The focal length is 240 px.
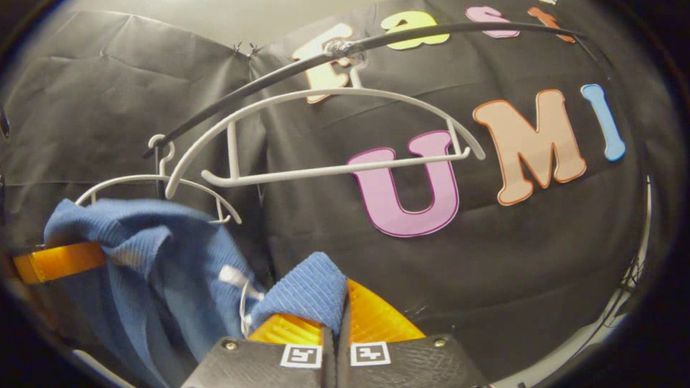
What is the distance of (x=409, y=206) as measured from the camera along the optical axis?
2.054 ft

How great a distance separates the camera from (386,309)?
0.330ft

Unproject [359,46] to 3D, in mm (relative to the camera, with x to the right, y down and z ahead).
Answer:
(21, -208, 230)

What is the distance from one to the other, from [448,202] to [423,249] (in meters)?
0.161

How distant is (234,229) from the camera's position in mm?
636

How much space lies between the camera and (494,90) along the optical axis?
48.3 cm

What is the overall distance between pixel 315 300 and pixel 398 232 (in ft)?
1.849

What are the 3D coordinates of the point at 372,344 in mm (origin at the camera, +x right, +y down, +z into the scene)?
(11, 62, 66)

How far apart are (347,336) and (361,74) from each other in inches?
29.78

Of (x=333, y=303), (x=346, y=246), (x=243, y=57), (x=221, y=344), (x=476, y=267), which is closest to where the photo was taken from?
(x=221, y=344)

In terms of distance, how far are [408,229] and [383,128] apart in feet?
1.091

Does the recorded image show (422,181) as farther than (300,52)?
No

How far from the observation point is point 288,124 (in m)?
0.754

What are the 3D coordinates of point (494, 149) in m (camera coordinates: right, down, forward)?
(0.391, -0.126, 0.493)

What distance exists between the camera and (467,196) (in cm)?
55.0

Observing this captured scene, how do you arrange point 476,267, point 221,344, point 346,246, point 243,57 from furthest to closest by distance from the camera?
point 243,57 > point 346,246 > point 476,267 > point 221,344

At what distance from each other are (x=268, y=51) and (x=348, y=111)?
1.960 ft

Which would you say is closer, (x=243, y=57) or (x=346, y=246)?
(x=346, y=246)

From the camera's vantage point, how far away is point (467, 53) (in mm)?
516

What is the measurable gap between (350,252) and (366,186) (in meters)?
0.234

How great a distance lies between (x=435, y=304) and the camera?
56.3cm

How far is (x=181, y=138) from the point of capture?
0.483 meters

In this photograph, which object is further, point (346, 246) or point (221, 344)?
point (346, 246)
